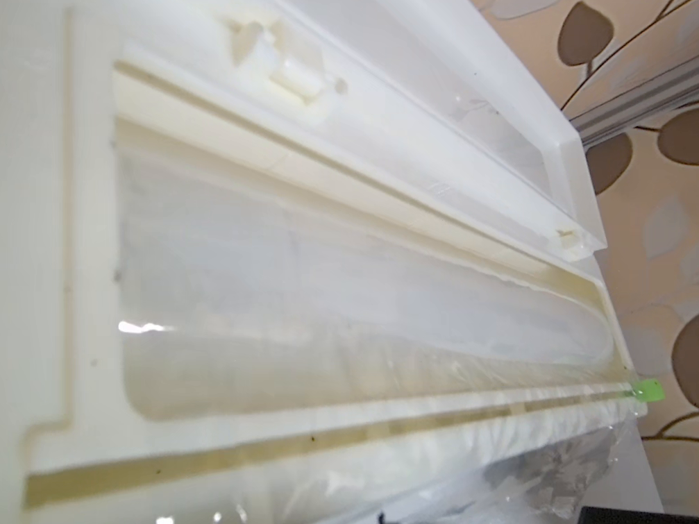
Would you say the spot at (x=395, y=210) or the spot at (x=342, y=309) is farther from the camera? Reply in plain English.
The spot at (x=395, y=210) is deeper.
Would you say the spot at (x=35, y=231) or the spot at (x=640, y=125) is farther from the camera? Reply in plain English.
The spot at (x=640, y=125) is deeper.
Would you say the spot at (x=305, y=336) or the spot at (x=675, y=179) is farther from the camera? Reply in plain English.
The spot at (x=675, y=179) is deeper.
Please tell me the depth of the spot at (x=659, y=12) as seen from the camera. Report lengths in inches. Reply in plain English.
It's 23.7 inches away.
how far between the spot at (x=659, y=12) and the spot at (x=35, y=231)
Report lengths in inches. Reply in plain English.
The distance is about 27.8 inches.
